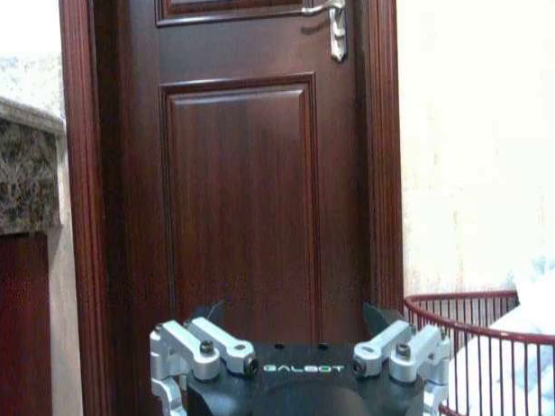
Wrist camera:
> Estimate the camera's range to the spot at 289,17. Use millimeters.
854 mm
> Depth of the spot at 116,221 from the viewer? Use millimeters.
817 mm
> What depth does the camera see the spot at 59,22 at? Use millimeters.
747 mm
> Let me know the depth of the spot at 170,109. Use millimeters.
862 mm
